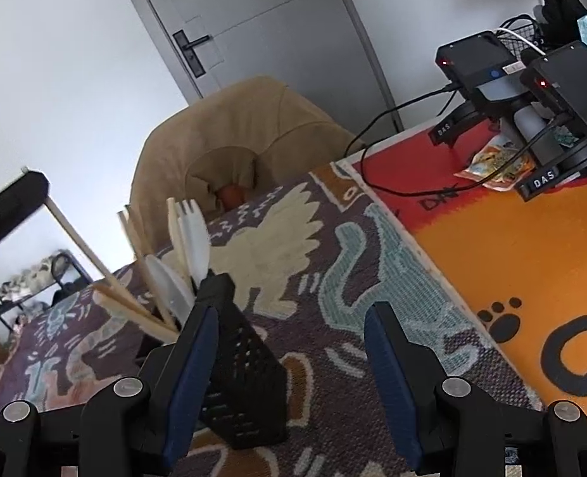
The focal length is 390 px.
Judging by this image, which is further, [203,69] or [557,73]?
[203,69]

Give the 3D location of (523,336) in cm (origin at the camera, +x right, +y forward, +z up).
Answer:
(16.9, 24.6, -7.4)

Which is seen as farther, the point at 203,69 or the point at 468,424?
the point at 203,69

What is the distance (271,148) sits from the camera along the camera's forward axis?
2.375ft

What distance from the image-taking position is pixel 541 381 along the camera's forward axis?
212mm

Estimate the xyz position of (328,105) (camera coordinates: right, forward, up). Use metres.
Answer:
(0.167, 1.774, 0.628)

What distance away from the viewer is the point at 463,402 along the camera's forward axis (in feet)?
0.227

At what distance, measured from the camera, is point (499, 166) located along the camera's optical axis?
0.397 meters

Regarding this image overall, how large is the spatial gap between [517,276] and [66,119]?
190.2 centimetres

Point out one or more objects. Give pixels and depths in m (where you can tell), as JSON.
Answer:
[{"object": "black perforated holder", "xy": [242, 374], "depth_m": 0.248}, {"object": "patterned rug", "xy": [347, 260], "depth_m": 0.404}, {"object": "chopstick", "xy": [81, 241]}, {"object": "tan chair", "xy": [239, 139], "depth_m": 0.766}]

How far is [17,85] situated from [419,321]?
199.6 cm

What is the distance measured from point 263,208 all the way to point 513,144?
36.7 centimetres

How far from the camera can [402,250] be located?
1.198 feet

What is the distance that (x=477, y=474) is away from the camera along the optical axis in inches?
2.03

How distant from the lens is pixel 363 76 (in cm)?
172.9

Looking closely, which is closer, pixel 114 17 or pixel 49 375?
pixel 49 375

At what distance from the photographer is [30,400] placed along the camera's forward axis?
43.9 cm

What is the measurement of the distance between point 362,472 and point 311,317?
0.165 m
